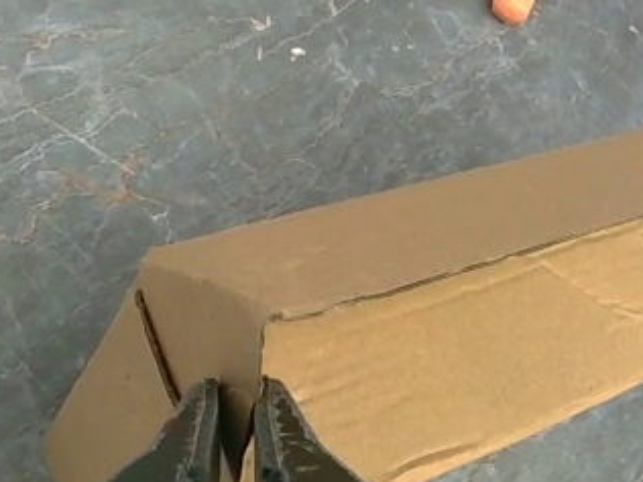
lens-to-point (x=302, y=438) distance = 11.4 cm
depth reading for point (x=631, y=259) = 23.8 cm
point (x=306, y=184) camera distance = 41.2 cm
